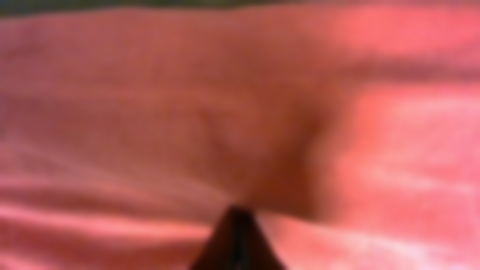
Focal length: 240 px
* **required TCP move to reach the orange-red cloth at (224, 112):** Left: 0.005 metres; up: 0.040 metres; forward: 0.016 metres.
